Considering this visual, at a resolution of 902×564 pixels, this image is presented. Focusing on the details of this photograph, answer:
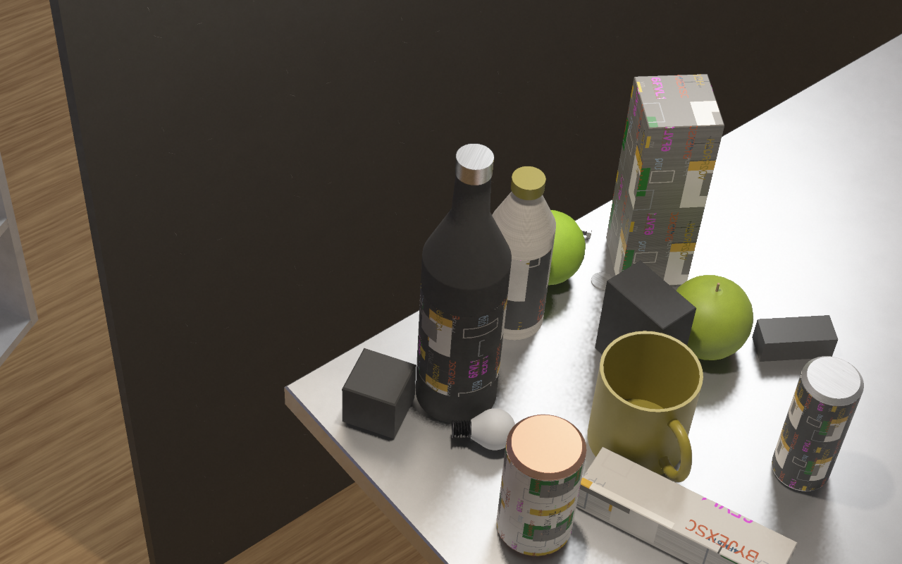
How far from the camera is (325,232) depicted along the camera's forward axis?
1.939 meters

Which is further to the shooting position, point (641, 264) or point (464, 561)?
point (641, 264)

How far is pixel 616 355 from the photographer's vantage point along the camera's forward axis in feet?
4.593

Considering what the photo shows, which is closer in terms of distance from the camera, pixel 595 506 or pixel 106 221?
pixel 595 506

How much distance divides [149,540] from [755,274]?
0.971m

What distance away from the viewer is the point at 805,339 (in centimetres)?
148.8

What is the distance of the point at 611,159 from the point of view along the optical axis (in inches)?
90.11

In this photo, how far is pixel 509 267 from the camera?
131.5 centimetres

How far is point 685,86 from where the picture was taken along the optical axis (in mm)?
1437

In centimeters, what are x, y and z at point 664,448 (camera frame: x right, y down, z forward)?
(18.8, 14.6, 137.6)

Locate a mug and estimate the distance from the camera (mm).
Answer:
(649, 384), 1442 mm

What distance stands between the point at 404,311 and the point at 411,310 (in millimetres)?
15

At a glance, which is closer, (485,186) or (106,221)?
(485,186)

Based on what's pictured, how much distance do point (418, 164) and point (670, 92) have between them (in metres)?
0.600

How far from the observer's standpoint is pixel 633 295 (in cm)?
142.0

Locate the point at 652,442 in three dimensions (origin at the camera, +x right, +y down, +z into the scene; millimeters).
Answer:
(176, 140, 1365)

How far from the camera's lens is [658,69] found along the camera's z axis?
2.217 meters

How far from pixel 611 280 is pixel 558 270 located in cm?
9.4

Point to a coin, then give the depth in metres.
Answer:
(600,280), 1.561 metres
